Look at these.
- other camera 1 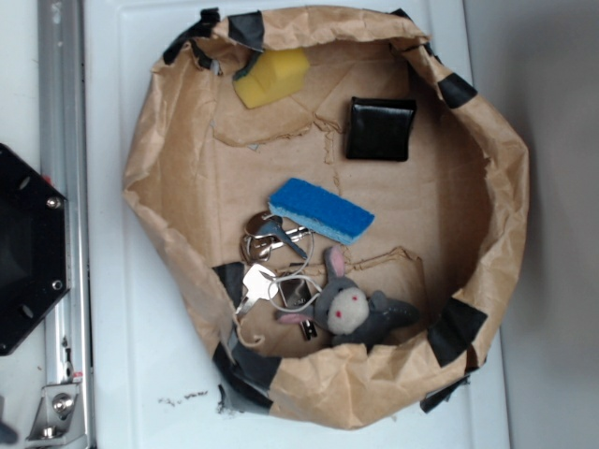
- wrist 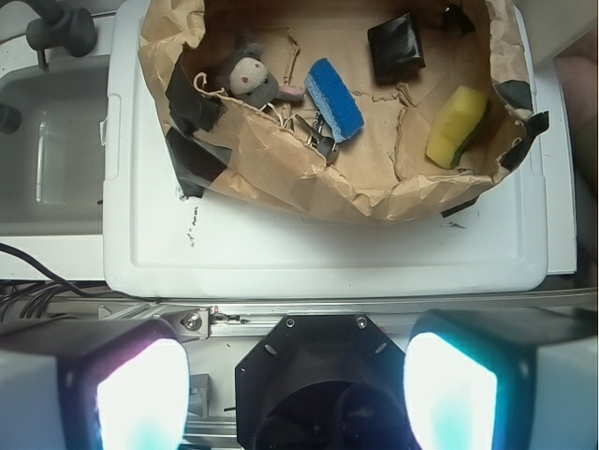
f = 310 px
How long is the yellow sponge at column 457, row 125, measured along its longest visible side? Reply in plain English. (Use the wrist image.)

68 millimetres or so.

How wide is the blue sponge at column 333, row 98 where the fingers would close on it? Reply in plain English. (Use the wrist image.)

Around 31 millimetres across.

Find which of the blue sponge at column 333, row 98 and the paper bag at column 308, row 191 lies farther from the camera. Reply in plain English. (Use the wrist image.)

The blue sponge, it's more distant.

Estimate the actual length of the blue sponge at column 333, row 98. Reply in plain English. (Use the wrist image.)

It comes to about 70 millimetres.

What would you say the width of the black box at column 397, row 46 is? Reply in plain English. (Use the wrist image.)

I'd estimate 41 millimetres.

